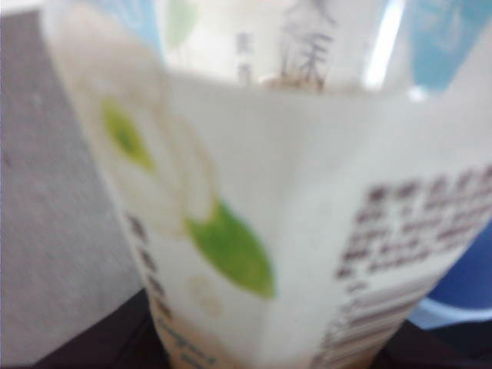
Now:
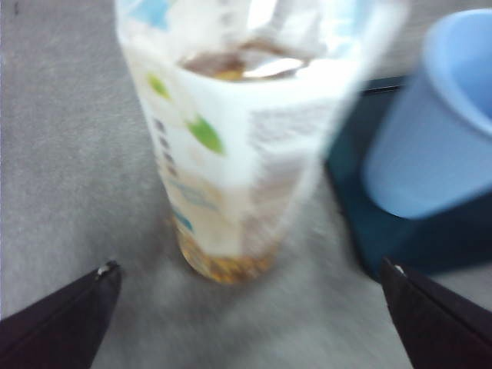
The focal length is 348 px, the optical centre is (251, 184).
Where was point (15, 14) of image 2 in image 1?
[8, 163]
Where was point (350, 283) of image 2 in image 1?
out of view
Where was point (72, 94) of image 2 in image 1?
[61, 238]
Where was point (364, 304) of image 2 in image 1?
out of view
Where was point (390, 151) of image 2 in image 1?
hidden
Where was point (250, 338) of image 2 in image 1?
out of view
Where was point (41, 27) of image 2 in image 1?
[31, 173]
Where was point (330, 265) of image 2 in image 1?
out of view
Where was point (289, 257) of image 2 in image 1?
out of view
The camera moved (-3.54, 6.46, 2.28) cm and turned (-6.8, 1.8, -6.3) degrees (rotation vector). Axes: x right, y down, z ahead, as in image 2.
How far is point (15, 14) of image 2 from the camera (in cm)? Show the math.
Match in image 1: (8, 163)
Lens distortion: small
Without the rotation = (8, 163) rotated by (6.8, -1.8, 6.3) degrees = (-7, 92)
Parallax in y = 92 - 14 = 78 px
Pixels from centre = 92 - 184 = -92 px
Depth = (focal length · move down - pixels from centre · move ahead) / parallax = (348 · 6.46 - (-92) · 2.28) / 78 = (2248.08 - (-209.76)) / 78 = 2457.84 / 78 = 31.5 cm
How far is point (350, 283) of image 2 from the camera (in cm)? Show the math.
Match in image 1: out of view, so can't triangulate
Depth by eye ≈ 23.5 cm
